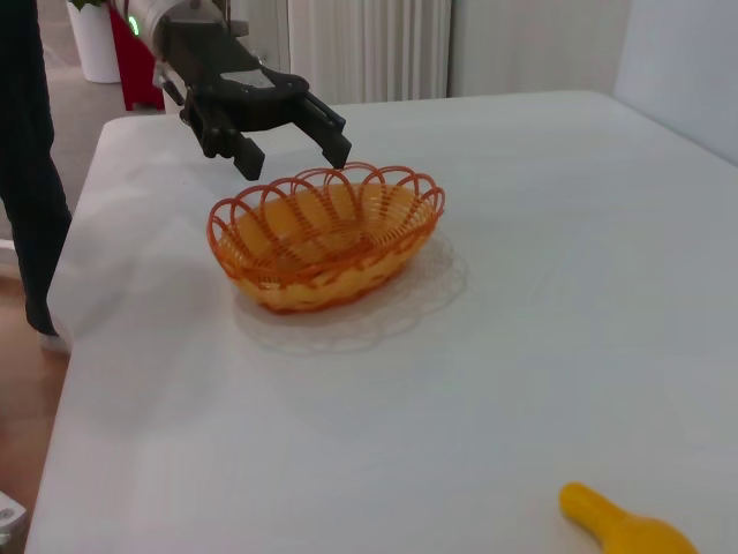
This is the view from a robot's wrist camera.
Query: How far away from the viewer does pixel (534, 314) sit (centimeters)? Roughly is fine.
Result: 42 centimeters
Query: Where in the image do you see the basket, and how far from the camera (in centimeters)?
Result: (329, 248), 49 centimeters
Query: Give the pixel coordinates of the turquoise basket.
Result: no turquoise basket in this image
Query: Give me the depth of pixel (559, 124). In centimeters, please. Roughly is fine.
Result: 75 centimeters
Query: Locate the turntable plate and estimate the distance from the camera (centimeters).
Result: can't see any turntable plate
